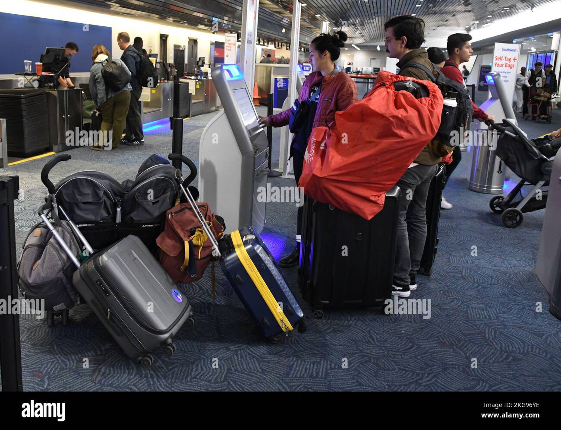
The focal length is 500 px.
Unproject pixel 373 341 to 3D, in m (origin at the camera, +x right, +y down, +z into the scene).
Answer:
(0.47, 0.64, 2.53)

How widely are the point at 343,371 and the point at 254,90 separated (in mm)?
13874

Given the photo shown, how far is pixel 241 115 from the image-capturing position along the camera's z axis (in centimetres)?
320

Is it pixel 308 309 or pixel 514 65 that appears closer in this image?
pixel 308 309

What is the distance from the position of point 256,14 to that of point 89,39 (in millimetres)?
12042

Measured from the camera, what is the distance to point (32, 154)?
631 centimetres

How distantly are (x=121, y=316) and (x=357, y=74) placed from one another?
48.2ft

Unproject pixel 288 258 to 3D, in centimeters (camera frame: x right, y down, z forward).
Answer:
(5, 29, 339)

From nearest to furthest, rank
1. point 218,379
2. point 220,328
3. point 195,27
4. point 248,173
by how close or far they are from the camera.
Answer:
point 218,379 → point 220,328 → point 248,173 → point 195,27

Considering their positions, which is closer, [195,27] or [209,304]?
[209,304]

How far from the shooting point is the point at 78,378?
211 centimetres

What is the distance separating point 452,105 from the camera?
2.64m

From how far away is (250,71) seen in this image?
3936 mm

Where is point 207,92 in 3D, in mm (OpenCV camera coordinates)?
(-1877, -3145, 12906)

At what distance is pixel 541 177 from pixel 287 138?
9.02 feet

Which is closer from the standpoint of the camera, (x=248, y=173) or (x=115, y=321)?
(x=115, y=321)

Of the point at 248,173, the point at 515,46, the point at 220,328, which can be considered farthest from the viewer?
the point at 515,46

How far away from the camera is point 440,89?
269 centimetres

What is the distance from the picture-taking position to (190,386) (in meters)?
2.09

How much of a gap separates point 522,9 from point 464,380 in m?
20.9

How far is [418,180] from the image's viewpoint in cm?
273

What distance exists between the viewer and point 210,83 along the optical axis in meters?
13.1
